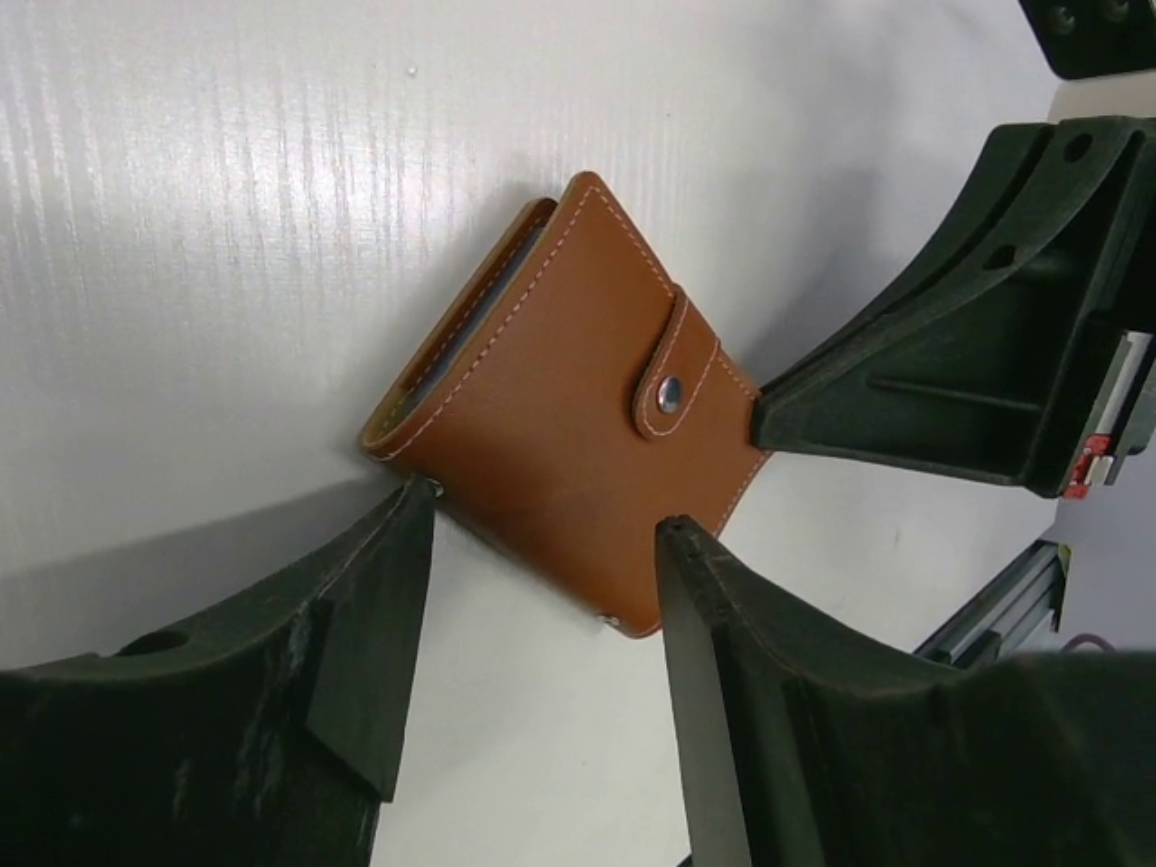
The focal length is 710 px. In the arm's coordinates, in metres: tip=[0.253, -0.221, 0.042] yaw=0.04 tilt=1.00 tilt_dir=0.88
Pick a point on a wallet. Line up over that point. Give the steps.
Wallet: pixel (575, 407)
Going straight down, the gripper lands at: (518, 520)
Offset right in the image: about 0.013 m
Offset up in the image: about 0.024 m
Image right, in the arm's axes = (cos(yaw), sin(yaw)) = (cos(0.04), sin(0.04)) = (0.999, 0.040)
Image up, in the arm's axes = (-sin(yaw), cos(yaw)) = (-0.040, 0.999)
Move = offset right * image right + offset up * image up = 0.013 * (0.999, 0.040) + 0.024 * (-0.040, 0.999) = (0.012, 0.024) m
Goal = tip + move = (0.253, -0.221) + (0.012, 0.024) = (0.265, -0.197) m
Length of the move = sqrt(0.012^2 + 0.024^2) = 0.027 m
Already lined up (within 0.02 m)? 0.027 >= 0.02, so no
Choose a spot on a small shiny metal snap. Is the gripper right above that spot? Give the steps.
Small shiny metal snap: pixel (672, 387)
Going straight down, the gripper lands at: (518, 520)
Offset right in the image: about 0.043 m
Offset up in the image: about 0.026 m
Image right, in the arm's axes = (cos(yaw), sin(yaw)) = (cos(0.04), sin(0.04)) = (0.999, 0.040)
Image up, in the arm's axes = (-sin(yaw), cos(yaw)) = (-0.040, 0.999)
Move = offset right * image right + offset up * image up = 0.043 * (0.999, 0.040) + 0.026 * (-0.040, 0.999) = (0.042, 0.028) m
Goal = tip + move = (0.253, -0.221) + (0.042, 0.028) = (0.295, -0.193) m
Length of the move = sqrt(0.042^2 + 0.028^2) = 0.050 m
Lined up (within 0.02 m)? 0.050 >= 0.02, so no
